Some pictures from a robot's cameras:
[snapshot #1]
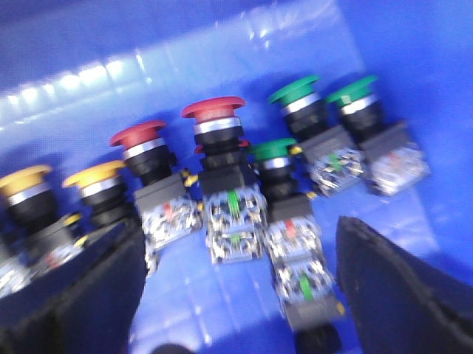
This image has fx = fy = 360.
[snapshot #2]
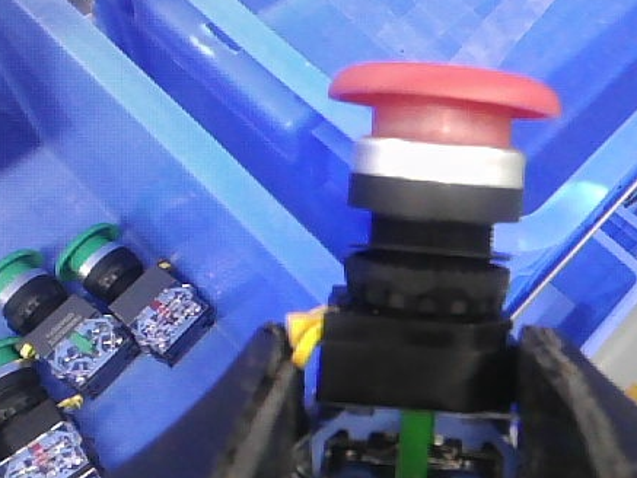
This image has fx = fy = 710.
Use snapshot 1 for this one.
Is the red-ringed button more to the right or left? left
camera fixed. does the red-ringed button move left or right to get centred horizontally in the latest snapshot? left
